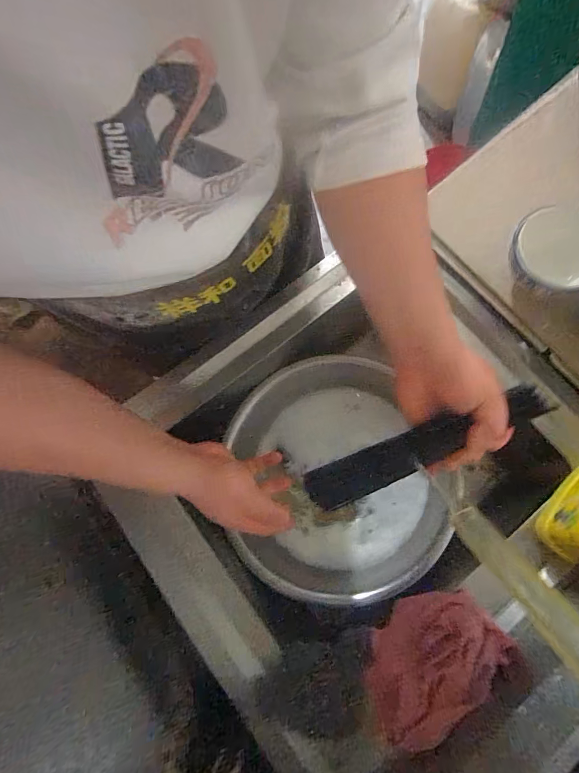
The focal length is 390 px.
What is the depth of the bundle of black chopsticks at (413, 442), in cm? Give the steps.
Edge pixels: (308, 497), (539, 395)
Actual size ≈ 23.9 cm
Size in the image = √((539 - 308)² + (497 - 395)²) = 253 px
Depth = focal length · actual size / size in the image = 390 · 23.9 / 253 = 36.8 cm
